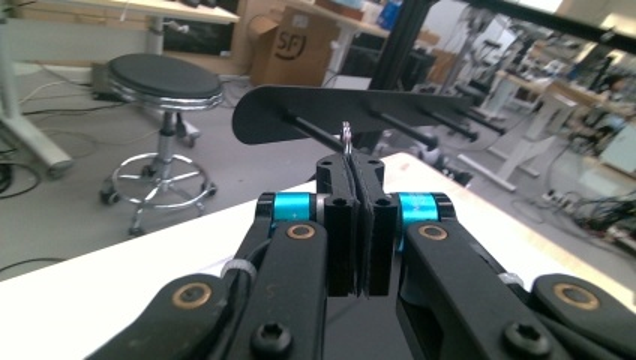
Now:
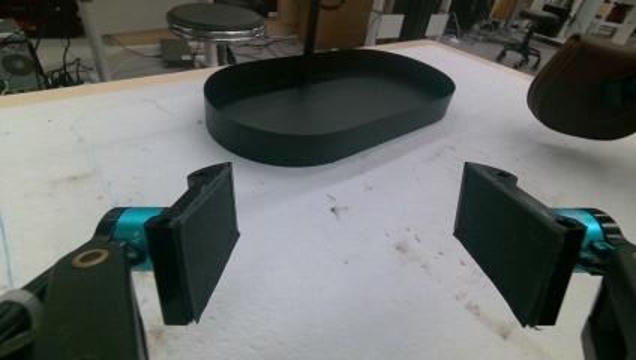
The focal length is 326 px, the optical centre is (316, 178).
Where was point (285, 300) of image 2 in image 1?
out of view
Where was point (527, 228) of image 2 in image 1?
on the gripper
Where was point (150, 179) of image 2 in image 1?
out of view
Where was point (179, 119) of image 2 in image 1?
out of view
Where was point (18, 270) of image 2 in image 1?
out of view
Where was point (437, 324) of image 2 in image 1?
out of view
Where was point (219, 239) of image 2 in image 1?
on the gripper
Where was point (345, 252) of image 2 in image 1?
out of view
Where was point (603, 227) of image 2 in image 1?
on the gripper
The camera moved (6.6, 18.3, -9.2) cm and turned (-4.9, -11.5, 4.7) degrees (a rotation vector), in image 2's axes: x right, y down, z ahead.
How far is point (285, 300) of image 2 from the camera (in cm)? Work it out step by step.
Same point in image 1: out of view, so can't triangulate
Depth by eye ≈ 16.5 cm
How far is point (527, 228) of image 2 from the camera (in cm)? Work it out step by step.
Same point in image 1: it moves with the camera, so can't triangulate
Depth by eye ≈ 7.5 cm
